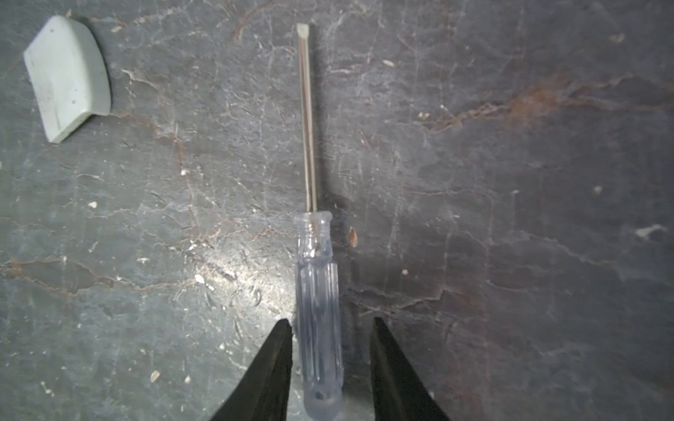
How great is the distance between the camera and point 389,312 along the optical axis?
0.097m

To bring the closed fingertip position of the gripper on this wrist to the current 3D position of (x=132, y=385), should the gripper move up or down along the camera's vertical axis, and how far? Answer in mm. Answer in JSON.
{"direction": "down", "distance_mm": 39}

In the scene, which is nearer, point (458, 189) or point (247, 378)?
point (247, 378)

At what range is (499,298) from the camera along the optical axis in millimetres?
89

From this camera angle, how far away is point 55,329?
0.131m

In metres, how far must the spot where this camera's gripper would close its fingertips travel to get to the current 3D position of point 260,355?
0.030

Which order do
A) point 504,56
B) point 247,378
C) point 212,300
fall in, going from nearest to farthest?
point 247,378 → point 504,56 → point 212,300

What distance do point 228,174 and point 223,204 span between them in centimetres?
1.4

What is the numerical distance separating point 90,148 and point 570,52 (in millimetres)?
217

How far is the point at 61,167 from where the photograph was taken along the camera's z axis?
12.8 cm

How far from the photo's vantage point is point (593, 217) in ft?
0.273

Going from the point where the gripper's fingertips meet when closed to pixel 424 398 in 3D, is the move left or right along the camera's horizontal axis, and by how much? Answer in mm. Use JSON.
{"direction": "right", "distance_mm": 24}

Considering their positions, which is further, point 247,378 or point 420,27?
point 420,27

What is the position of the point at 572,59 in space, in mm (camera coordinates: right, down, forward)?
(86, -47, 83)

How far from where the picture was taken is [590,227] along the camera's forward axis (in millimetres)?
83

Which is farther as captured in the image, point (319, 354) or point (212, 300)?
point (212, 300)

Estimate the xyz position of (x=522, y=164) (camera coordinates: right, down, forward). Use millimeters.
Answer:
(71, -13, 87)

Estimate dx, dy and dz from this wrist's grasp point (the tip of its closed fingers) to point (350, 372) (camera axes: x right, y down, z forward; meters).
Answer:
(0.009, 0.018, 0.006)

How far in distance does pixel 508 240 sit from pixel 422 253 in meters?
0.031

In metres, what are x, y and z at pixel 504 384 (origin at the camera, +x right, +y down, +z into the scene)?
(0.066, 0.065, 0.089)

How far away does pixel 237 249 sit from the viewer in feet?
0.358

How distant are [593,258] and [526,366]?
0.044m

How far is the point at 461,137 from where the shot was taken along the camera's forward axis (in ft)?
0.297

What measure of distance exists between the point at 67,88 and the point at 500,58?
0.196 metres

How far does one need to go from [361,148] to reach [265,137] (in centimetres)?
4.3

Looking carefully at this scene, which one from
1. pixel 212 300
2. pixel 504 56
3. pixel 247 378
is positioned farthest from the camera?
pixel 212 300

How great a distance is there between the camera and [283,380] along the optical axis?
83 millimetres
